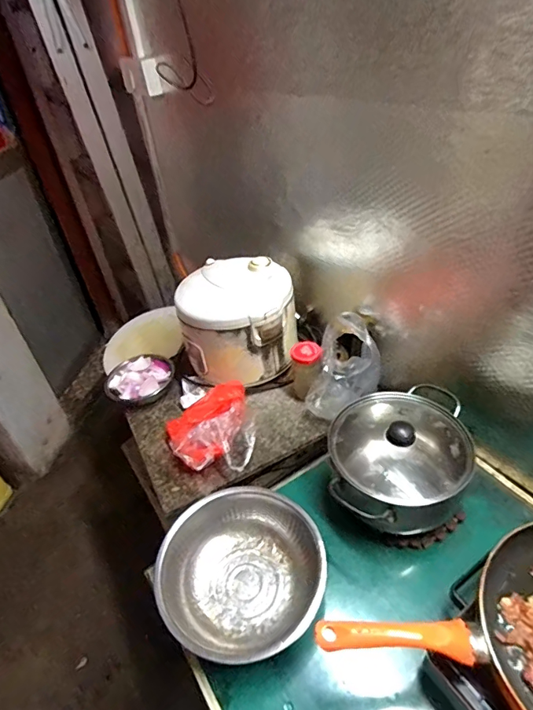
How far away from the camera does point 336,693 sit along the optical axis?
56.7 centimetres

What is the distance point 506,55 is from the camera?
1.695ft

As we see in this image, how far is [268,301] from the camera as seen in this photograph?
90.4 cm

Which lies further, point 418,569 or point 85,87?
point 85,87

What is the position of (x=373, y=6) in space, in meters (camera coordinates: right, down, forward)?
(0.155, -0.506, 0.635)

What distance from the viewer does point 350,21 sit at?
0.685 meters

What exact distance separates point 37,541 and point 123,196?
1.436m

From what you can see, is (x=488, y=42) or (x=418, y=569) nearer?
(x=488, y=42)

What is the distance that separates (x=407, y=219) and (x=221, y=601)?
677 mm

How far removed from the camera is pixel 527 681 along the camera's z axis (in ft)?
1.600

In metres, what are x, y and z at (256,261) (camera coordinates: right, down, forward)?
(-0.023, -0.216, 1.006)

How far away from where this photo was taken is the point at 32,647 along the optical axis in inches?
58.06

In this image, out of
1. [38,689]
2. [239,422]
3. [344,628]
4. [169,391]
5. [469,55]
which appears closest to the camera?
[344,628]

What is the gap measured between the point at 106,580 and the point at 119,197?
4.822 ft

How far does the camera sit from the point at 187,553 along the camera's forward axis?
2.203ft

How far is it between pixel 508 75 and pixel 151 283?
168.1 centimetres

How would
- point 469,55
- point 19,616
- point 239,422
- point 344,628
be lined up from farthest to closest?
point 19,616 → point 239,422 → point 469,55 → point 344,628

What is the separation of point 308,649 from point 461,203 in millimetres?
672

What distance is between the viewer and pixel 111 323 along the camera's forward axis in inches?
87.92

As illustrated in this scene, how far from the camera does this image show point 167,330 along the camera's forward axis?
1.364 metres

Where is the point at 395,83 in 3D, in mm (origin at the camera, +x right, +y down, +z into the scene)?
(193, -408, 657)

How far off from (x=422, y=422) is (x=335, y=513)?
0.218 metres

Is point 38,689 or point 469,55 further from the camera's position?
point 38,689
